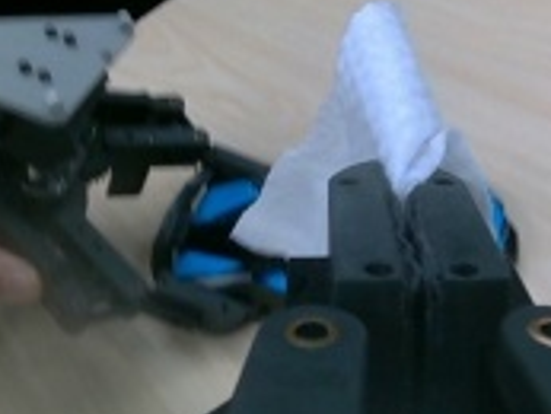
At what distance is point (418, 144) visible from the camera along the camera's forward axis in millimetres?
102

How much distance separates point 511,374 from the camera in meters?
0.067

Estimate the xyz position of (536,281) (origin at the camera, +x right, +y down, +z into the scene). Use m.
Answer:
(0.101, 0.029, 0.263)

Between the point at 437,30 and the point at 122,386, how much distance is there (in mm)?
257

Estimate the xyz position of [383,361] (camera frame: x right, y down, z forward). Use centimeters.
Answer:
(1.2, 1.7, 7.8)

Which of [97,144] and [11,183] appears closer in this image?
[11,183]

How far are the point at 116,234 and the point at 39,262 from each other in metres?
0.111

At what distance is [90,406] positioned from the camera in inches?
12.20

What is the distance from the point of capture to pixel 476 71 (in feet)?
1.173

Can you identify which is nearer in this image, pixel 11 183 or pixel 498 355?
pixel 498 355

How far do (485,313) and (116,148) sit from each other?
0.258 metres

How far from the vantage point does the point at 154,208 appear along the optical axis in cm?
38.5

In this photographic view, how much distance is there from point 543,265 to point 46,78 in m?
0.199

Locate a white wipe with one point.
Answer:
(374, 97)

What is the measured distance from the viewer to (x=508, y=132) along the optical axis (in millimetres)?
320

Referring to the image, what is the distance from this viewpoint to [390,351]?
0.078 metres

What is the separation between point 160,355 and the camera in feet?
1.025
